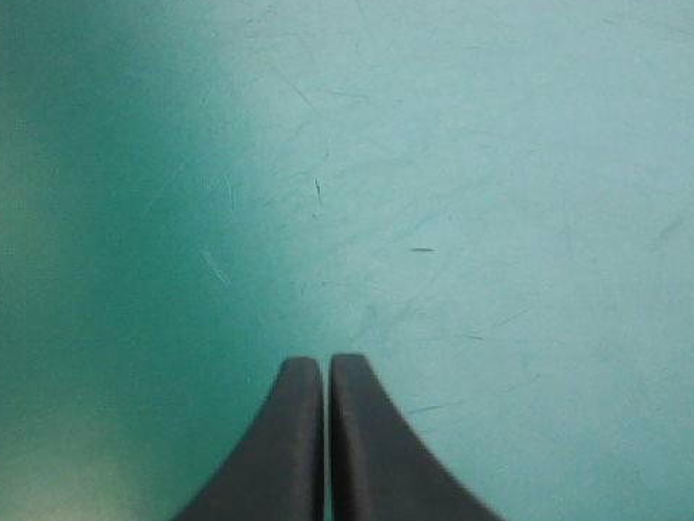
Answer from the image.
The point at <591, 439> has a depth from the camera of 27 cm.
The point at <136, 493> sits 27 cm from the camera.
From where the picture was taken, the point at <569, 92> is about 31 cm away.
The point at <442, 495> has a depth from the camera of 8 cm.
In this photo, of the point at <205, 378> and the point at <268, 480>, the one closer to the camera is the point at <268, 480>.
